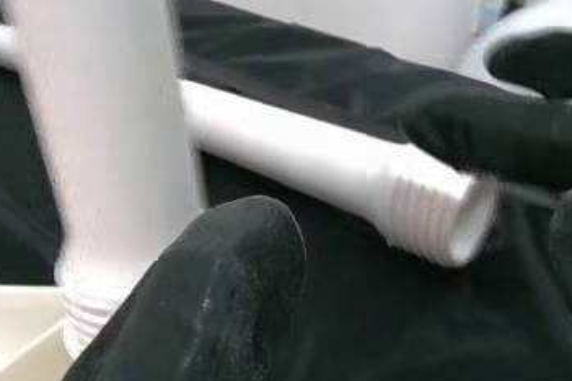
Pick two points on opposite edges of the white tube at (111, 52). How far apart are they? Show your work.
Actual size ≈ 3.7 cm
Endpoints: (23, 70), (174, 40)
Size in the image = sqrt((174 - 23)^2 + (70 - 40)^2) = 154 px
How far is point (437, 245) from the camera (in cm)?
26.4
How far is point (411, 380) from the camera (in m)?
0.23
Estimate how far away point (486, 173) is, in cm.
22.4
